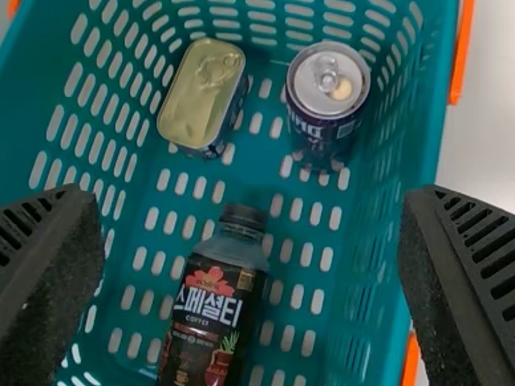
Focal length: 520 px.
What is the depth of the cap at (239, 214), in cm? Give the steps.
Physical size ≈ 3.6 cm
Edges: (224, 211), (266, 221)
Size in the image = sqrt((266 - 224)^2 + (221 - 211)^2) = 43 px
Distance from the camera = focal length * physical size / size in the image = 520 * 3.6 / 43 = 43.5 cm
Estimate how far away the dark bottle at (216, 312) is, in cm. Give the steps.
Physical size ≈ 6.3 cm
Edges: (174, 301), (254, 322)
Size in the image = sqrt((254 - 174)^2 + (322 - 301)^2) = 83 px
Distance from the camera = focal length * physical size / size in the image = 520 * 6.3 / 83 = 39.5 cm
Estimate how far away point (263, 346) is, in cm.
44.3
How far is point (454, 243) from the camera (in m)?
0.10
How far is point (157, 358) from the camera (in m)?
0.45
